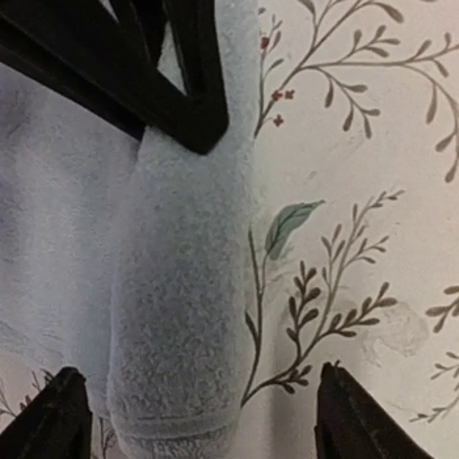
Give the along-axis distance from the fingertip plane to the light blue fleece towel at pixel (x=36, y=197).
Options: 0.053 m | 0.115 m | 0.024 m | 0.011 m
0.115 m
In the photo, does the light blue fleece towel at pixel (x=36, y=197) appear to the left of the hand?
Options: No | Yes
Yes
